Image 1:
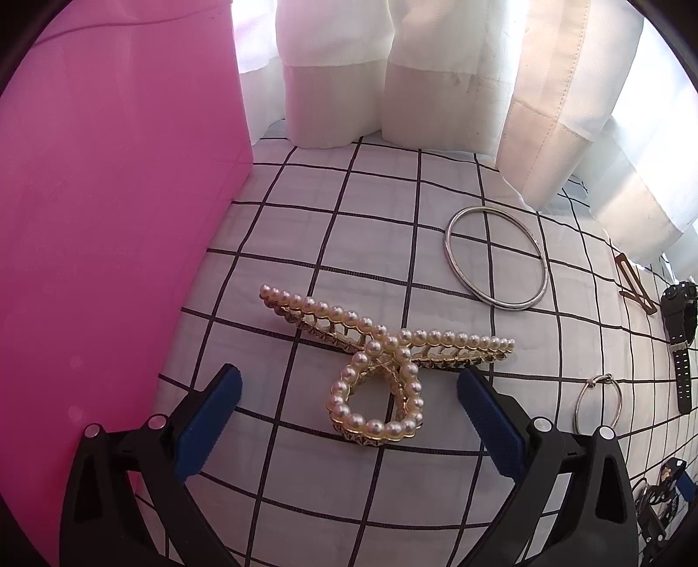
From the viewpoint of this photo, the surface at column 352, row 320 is 10 cm away.
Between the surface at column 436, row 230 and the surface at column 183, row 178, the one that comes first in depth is the surface at column 183, row 178.
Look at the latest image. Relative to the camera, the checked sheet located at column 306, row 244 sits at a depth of 14 cm.
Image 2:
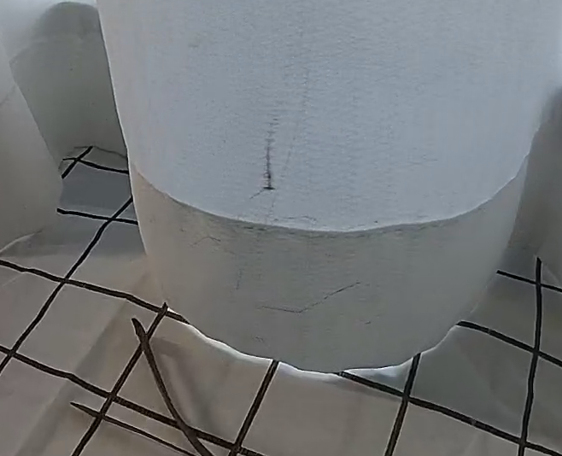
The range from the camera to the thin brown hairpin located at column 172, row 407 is 16 cm.
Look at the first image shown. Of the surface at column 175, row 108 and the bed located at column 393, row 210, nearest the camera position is the surface at column 175, row 108.
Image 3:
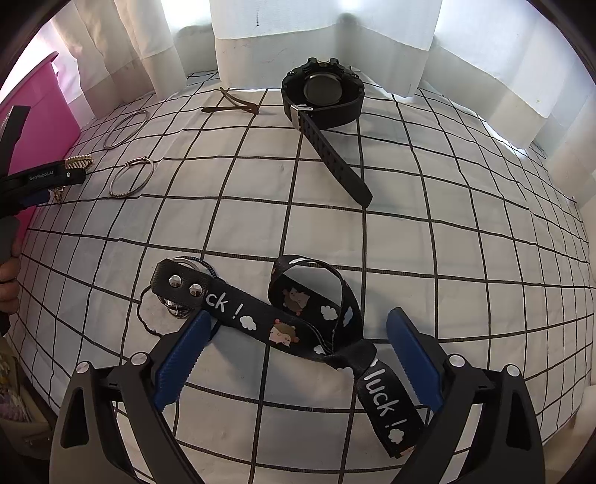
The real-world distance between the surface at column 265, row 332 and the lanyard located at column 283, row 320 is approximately 1 cm.
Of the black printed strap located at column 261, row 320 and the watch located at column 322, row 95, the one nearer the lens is the black printed strap.
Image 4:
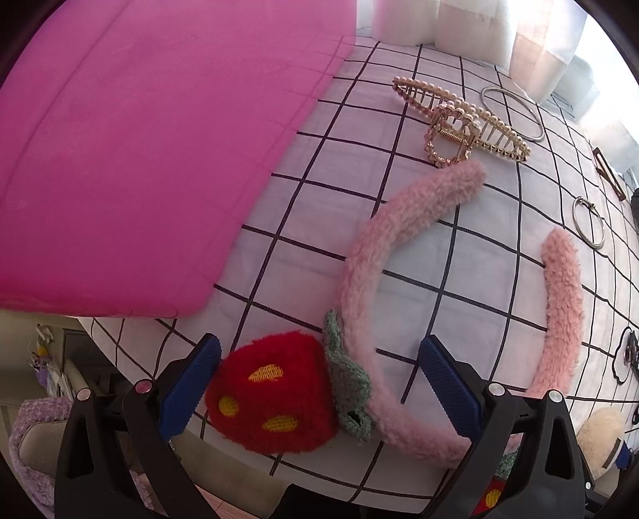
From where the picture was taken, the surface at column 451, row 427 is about 9 cm away.
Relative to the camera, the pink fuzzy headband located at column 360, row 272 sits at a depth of 10 cm.
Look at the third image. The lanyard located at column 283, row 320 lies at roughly 10 cm from the camera.
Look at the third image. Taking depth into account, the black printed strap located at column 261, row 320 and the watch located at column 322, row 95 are 18 cm apart.
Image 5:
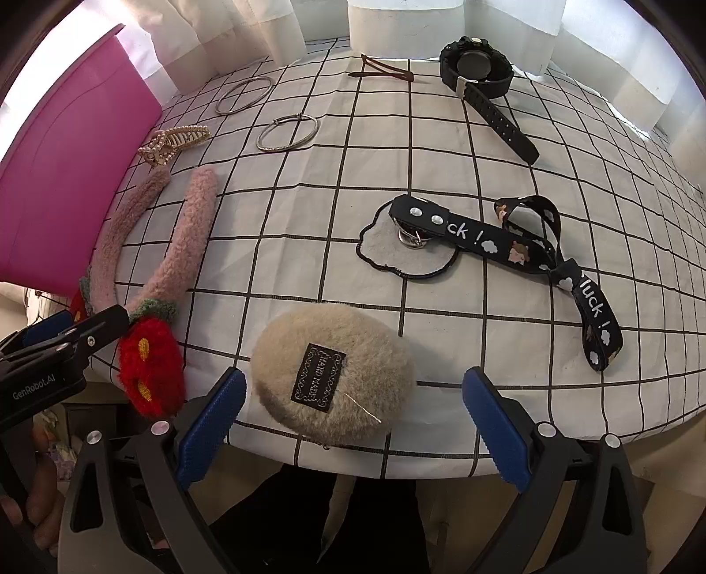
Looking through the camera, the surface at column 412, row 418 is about 13 cm away.
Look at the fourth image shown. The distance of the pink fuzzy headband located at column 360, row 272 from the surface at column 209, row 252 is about 7 cm.
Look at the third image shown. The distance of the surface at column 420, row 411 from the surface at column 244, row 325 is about 11 cm.
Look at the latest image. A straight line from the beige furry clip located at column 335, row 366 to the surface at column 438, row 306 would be 7 cm long.
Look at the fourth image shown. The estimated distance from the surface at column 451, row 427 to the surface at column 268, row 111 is 19 cm.
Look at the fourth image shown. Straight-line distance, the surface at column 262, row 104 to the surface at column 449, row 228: 12 cm.
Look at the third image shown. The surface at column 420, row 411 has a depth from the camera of 9 cm.
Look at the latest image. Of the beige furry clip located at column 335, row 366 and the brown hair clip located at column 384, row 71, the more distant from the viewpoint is the brown hair clip.
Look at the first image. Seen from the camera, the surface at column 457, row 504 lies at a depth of 8 cm.
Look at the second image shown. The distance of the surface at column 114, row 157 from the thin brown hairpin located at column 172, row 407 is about 16 cm.
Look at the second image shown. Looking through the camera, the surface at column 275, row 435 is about 16 cm away.
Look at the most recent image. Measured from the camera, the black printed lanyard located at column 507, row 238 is 13 cm away.
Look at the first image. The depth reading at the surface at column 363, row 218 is 15 cm.
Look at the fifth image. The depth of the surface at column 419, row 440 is 12 cm.
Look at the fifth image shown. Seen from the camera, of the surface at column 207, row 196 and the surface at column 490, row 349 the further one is the surface at column 207, row 196.
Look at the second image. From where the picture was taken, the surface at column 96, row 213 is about 24 cm away.
